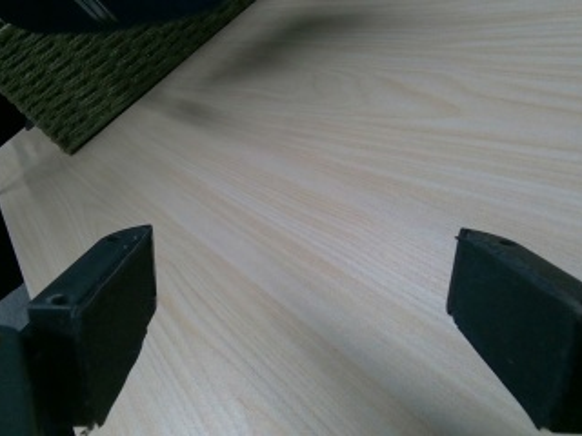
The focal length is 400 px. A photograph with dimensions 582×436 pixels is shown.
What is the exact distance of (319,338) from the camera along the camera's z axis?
0.519 ft

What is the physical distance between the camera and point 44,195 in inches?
14.40

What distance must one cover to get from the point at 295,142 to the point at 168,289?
0.384 feet

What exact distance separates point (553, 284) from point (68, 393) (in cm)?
8.4

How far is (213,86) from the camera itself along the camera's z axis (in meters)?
0.359

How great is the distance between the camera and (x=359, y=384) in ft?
0.463

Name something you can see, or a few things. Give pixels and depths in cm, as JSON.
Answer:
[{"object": "green woven basket", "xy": [104, 82], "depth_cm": 39.4}]

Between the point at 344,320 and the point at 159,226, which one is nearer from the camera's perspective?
the point at 344,320

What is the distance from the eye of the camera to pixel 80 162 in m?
0.381

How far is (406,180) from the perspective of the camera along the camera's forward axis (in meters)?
0.191

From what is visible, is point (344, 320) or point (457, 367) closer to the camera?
point (457, 367)

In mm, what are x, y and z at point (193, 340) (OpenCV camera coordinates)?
(-46, 58, 183)

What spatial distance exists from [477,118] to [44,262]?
30.1 centimetres

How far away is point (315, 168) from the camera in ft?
0.735

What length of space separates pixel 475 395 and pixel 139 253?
0.110 meters

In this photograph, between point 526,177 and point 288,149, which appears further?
point 288,149

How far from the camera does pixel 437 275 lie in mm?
155

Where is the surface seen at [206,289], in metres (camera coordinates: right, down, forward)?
(-0.044, 0.037, 0.200)
